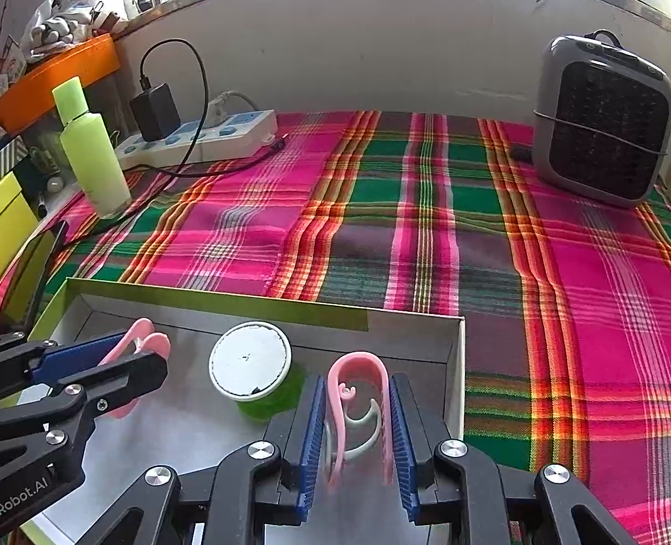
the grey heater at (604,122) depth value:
17.5 centimeters
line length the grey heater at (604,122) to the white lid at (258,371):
27.6 centimeters
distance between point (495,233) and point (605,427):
13.9 centimeters
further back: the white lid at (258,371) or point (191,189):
point (191,189)
